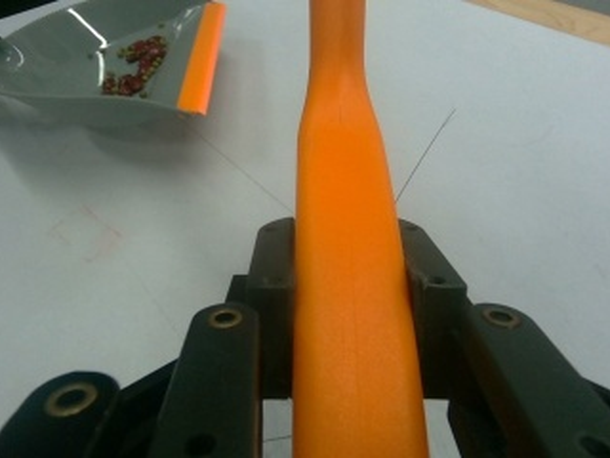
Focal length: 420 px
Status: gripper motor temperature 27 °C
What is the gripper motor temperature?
The gripper motor temperature is 27 °C.
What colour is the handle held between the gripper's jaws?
Orange
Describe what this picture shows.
A black gripper holds an orange handle above a white surface, with a grey dustpan containing small red and green pieces at the upper left.
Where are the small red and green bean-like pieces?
They are in the grey dustpan.
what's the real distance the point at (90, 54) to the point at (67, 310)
About 22.4 cm.
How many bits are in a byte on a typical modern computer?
Eight bits
